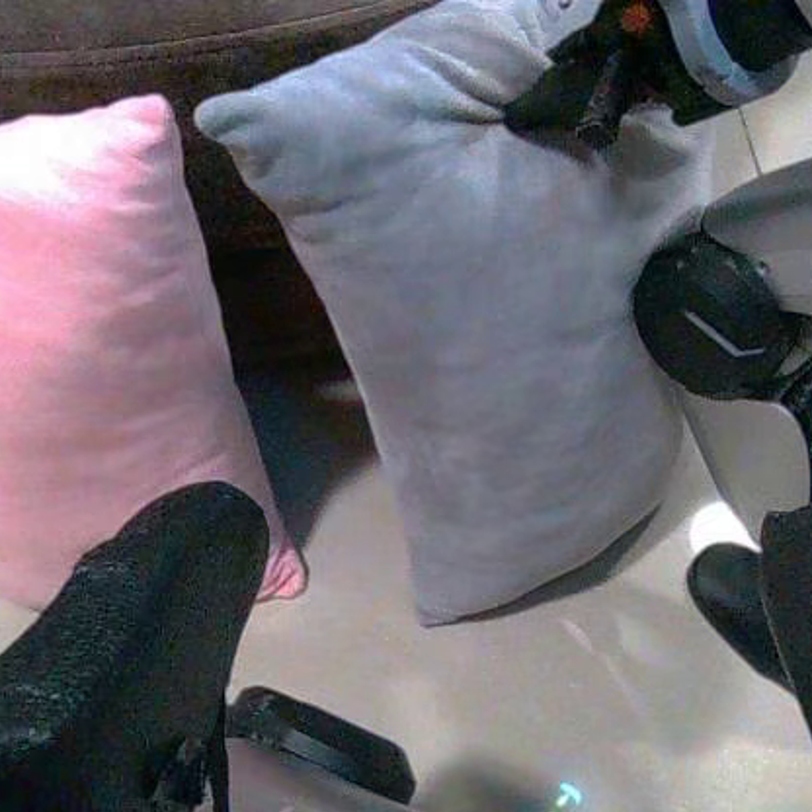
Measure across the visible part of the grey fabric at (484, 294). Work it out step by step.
Actual size ≈ 20.9 cm
Edge pixels: (348, 356), (705, 194)
Size in the image = √((705 − 348)² + (356 − 194)²) = 392 px
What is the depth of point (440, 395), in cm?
43.9
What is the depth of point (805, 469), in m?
0.424
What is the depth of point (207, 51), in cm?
41.6
